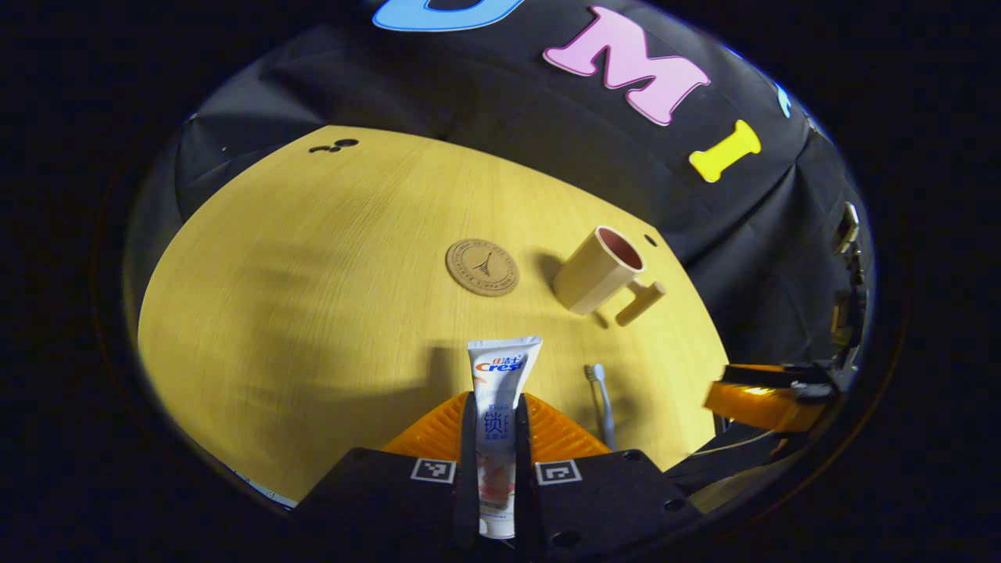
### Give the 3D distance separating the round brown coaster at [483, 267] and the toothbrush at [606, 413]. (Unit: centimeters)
23.2cm

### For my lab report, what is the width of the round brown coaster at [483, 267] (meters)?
0.092m

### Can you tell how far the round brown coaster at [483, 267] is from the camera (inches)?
11.5in

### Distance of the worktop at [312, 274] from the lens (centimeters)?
18.9cm

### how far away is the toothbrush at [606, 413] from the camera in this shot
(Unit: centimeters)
21.7cm

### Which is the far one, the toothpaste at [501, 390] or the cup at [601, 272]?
the cup

